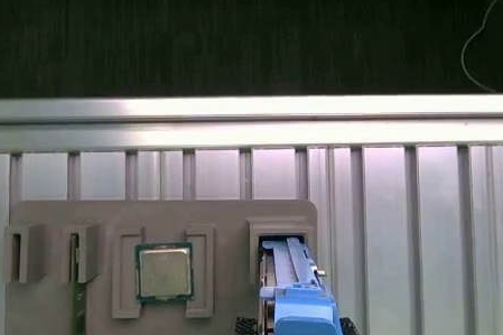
Estimate the processor chip at (162, 275)'s real width, not how big it looks in the image. A rough figure will do.

~0.04 m

what depth is the processor chip at (162, 275) at
A rough figure will do.

~0.28 m

